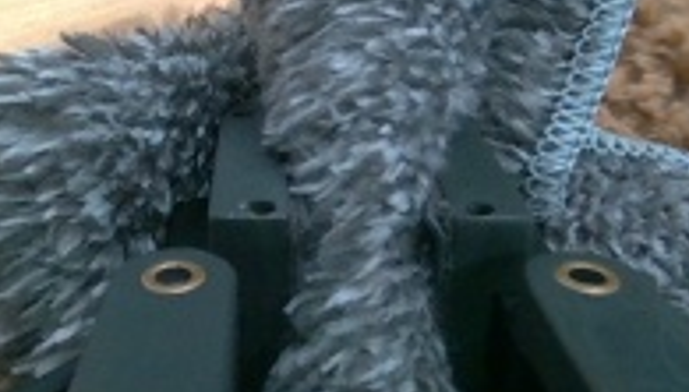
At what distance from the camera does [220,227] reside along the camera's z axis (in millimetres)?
84

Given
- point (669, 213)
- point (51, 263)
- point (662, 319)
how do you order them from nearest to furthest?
point (662, 319)
point (51, 263)
point (669, 213)

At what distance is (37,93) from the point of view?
97 millimetres

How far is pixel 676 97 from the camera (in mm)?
165

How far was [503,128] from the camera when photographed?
125 millimetres

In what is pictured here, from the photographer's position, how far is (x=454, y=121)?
101 mm

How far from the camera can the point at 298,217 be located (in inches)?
3.57

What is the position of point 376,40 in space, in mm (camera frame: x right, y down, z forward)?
(4, -20, 96)

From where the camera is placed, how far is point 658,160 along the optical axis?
0.13 metres

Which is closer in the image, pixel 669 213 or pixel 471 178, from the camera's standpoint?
pixel 471 178

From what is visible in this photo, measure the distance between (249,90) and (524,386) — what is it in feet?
0.20

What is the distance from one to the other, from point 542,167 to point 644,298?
4.9 cm

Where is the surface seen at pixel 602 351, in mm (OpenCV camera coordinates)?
(22, 14, 69)

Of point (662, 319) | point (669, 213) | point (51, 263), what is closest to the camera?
point (662, 319)

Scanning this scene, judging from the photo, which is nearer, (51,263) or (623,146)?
(51,263)

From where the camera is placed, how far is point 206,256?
80 mm

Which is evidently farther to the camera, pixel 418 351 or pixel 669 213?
pixel 669 213

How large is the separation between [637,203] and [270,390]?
70 mm

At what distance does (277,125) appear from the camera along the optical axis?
0.10m

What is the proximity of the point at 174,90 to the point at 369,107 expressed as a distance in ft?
0.10

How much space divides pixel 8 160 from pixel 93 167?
1.1cm

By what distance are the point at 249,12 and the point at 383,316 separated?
5.0 centimetres

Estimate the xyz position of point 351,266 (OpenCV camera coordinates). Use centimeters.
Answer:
(0.1, 0.8, 8.6)
